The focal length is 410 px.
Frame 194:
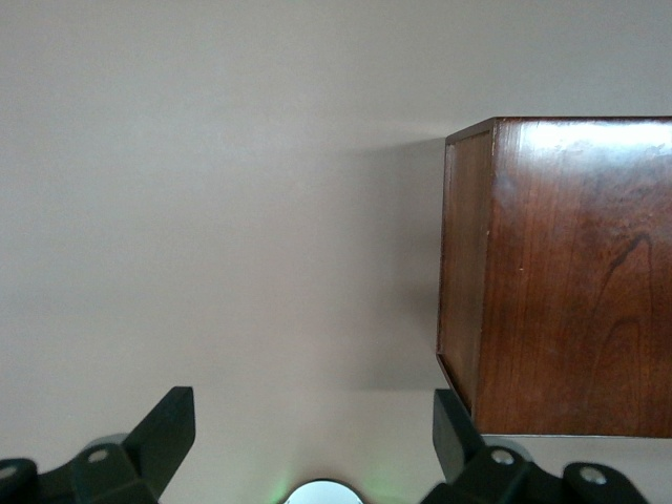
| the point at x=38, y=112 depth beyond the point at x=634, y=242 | 0.202 metres |
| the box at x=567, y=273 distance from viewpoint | 0.417 metres |
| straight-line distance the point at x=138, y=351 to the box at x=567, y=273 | 0.647 metres |
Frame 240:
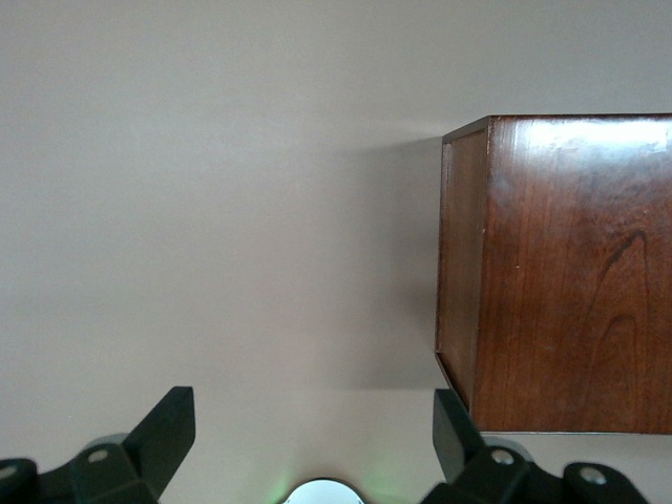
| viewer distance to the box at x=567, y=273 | 0.419 metres |
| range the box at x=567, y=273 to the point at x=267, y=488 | 0.624 metres |
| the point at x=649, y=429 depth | 0.448 metres |
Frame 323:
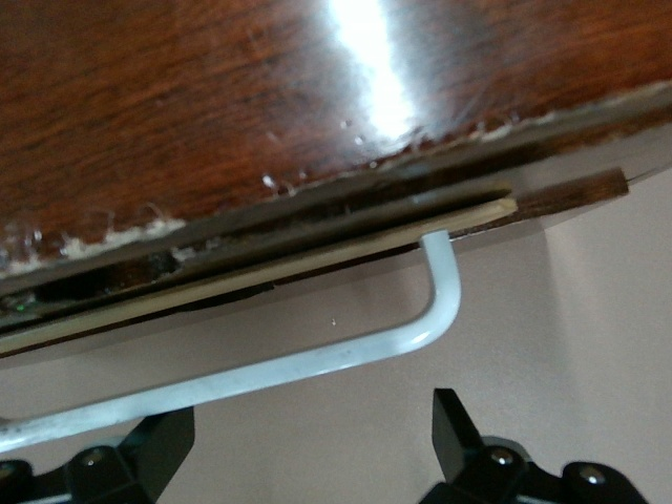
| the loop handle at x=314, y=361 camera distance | 0.119 metres |
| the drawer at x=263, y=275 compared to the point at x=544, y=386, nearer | the drawer at x=263, y=275 |
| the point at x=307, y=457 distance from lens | 0.266 metres |
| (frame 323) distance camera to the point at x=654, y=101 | 0.063 metres |
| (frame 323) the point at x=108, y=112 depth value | 0.067 metres |
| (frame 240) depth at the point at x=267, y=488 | 0.727 metres |
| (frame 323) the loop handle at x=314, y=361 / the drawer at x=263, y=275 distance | 0.029 metres |
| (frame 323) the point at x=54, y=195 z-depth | 0.066 metres |
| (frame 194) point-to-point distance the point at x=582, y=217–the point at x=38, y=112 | 0.750 metres |
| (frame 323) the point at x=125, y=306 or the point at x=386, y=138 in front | the point at x=386, y=138 |
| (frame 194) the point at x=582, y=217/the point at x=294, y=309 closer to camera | the point at x=582, y=217 |
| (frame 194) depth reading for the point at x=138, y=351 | 0.680 metres |
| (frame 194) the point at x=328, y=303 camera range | 0.655 metres |
